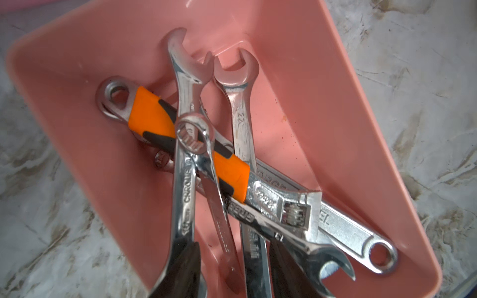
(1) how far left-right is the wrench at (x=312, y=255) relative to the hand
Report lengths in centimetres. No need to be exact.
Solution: 5 right
